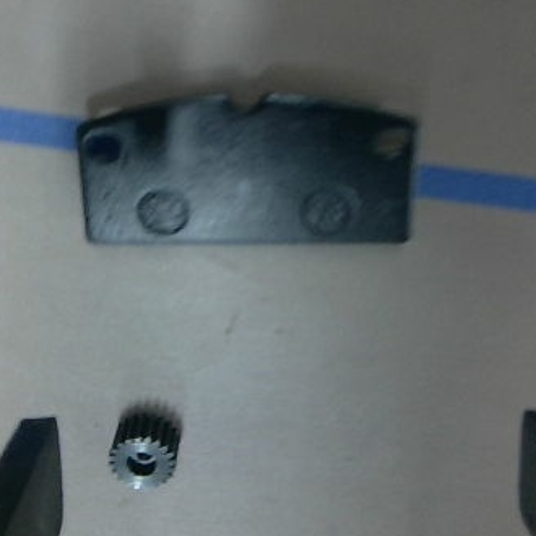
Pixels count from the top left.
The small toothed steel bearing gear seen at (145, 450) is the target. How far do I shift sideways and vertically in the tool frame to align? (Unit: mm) To line the gripper up with the small toothed steel bearing gear seen at (145, 450) in its own frame, it should move 38 millimetres to the left and 41 millimetres down.
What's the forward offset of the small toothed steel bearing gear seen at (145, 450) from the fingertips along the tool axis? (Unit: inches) The small toothed steel bearing gear seen at (145, 450) lies ahead of the gripper tips, along the gripper axis, by 2.7 inches.
